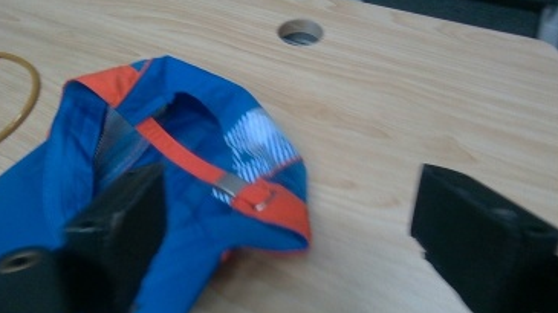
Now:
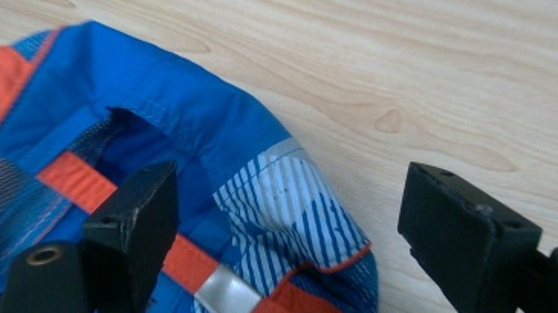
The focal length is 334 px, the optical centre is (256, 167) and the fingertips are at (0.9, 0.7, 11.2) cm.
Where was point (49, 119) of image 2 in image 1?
[144, 99]
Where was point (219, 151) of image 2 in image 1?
[228, 114]
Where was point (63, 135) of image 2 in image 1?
[150, 107]
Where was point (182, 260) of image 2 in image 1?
[207, 170]
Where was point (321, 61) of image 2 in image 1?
[285, 85]
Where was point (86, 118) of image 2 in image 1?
[160, 101]
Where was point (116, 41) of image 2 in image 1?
[179, 65]
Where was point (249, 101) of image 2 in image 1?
[244, 91]
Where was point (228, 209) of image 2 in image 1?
[231, 145]
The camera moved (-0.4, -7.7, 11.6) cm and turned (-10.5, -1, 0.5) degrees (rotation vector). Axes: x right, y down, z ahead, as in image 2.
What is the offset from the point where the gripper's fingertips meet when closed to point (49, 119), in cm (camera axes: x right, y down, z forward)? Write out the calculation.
Match in image 1: (144, 99)
Lens distortion: small
Corrected for the turn = (144, 99) rotated by (10.5, 1, -0.5) degrees = (143, 34)
Parallax in x = 143 - 49 = 94 px
Pixels from centre = 143 - 256 = -113 px
Depth = (focal length * move right - pixels from centre * move ahead) / parallax = (334 * (-0.4) - (-113) * 11.6) / 94 = (-133.6 - (-1310.8)) / 94 = 1177.2 / 94 = 12.5 cm
Right of the camera = (x - centre x) * depth / focal length = (49 - 256) * 12.5 / 334 = -7.7 cm
Down from the camera = (y - centre y) * depth / focal length = (119 - 167) * 12.5 / 334 = -1.8 cm
Offset = (right, down, depth) - fingertips = (-7.7, -1.8, 12.5) - (0.9, 0.7, 11.2) = (-8.6, -2.5, 1.3) cm
Between the fingers? no
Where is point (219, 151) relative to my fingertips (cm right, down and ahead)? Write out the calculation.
Match in image 1: (228, 114)
Lens distortion: small
Corrected for the turn = (228, 114) rotated by (10.5, 1, -0.5) degrees = (232, 49)
Parallax in y = 49 - 151 = -102 px
Pixels from centre = 49 - 167 = -118 px
Depth = (focal length * move down - pixels from centre * move ahead) / parallax = (334 * (-7.7) - (-118) * 11.6) / (-102) = (-2571.8 - (-1368.8)) / (-102) = -1203 / (-102) = 11.8 cm
Right of the camera = (x - centre x) * depth / focal length = (219 - 256) * 11.8 / 334 = -1.3 cm
Down from the camera = (y - centre y) * depth / focal length = (151 - 167) * 11.8 / 334 = -0.6 cm
Offset = (right, down, depth) - fingertips = (-1.3, -0.6, 11.8) - (0.9, 0.7, 11.2) = (-2.2, -1.3, 0.6) cm
Between the fingers? maybe
